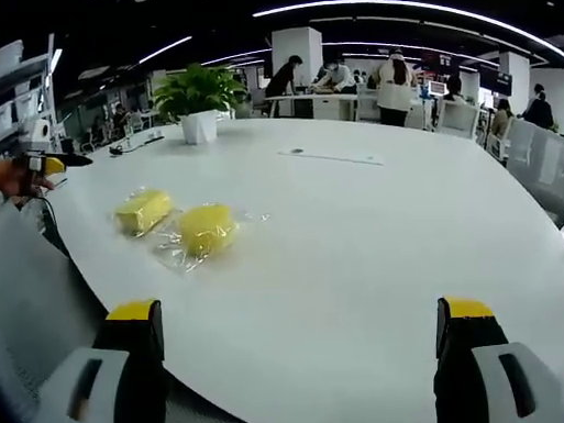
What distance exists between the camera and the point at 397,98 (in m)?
2.16

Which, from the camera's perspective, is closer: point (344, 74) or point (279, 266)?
point (279, 266)

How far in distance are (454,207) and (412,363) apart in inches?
12.65

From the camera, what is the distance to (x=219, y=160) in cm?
65.4

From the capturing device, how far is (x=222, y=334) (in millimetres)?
191

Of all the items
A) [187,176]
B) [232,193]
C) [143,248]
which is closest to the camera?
[143,248]

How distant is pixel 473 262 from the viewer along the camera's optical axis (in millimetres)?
223

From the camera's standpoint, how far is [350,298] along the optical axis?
0.715 ft

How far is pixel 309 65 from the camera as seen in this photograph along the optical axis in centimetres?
455.4

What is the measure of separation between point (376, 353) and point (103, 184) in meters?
0.84

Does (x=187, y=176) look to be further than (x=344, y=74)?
No

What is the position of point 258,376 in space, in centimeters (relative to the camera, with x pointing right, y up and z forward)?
(-2.1, -13.5, 15.4)

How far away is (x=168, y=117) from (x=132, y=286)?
80.2 cm

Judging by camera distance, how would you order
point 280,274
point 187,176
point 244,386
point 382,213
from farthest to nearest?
point 187,176 → point 382,213 → point 280,274 → point 244,386

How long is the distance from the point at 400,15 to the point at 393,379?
5.49 metres

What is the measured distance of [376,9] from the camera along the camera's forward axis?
2.96 m

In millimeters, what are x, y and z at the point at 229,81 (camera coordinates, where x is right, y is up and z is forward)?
(-219, 512, 802)

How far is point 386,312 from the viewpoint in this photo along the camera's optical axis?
195 mm

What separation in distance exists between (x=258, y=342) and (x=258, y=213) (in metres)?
0.23

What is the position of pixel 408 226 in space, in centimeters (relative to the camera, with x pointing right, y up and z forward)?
(18.9, -2.5, 31.1)

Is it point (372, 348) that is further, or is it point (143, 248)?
point (143, 248)

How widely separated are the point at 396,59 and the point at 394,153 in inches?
87.38

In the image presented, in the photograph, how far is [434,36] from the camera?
3316 mm
